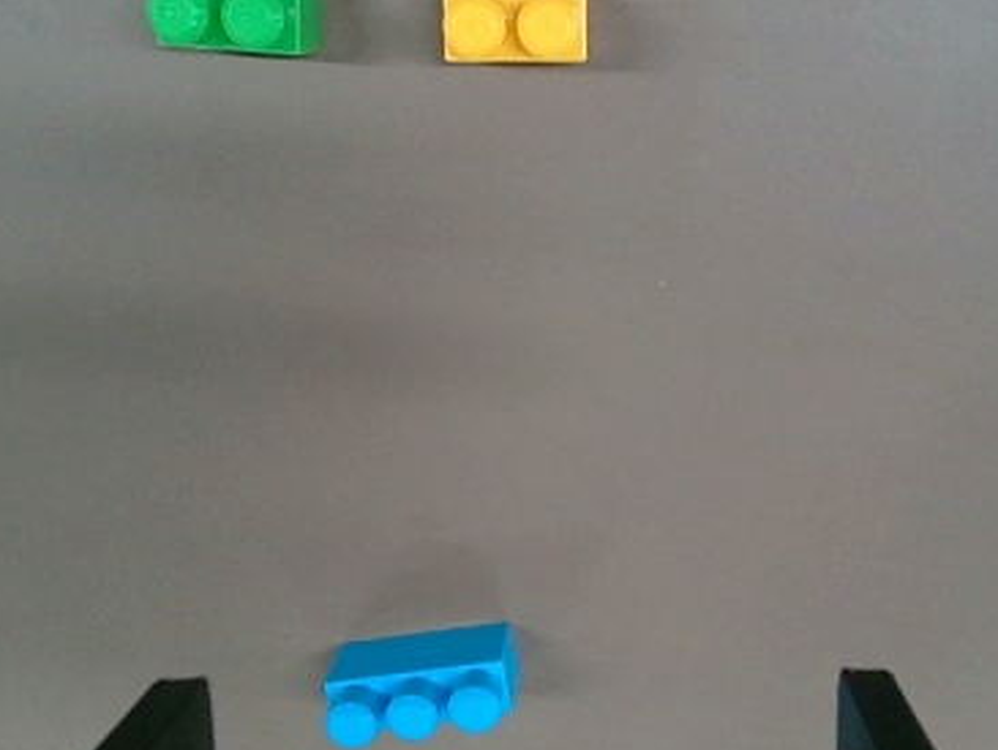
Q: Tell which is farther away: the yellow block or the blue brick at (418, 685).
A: The blue brick
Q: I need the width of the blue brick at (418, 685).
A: 0.057 metres
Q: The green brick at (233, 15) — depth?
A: 0.441 metres
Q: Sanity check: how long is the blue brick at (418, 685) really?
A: 0.100 metres
